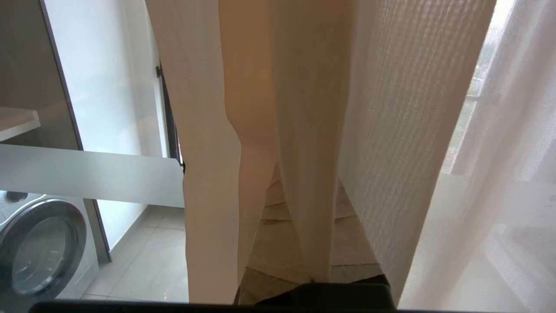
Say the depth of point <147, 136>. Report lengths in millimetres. 1873 millimetres
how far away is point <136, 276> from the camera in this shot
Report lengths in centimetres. 160 centimetres
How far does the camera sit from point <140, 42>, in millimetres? 1634 millimetres
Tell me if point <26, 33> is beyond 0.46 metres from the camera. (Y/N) Y
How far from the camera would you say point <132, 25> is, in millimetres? 1590 millimetres
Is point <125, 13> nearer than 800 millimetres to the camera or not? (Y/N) N
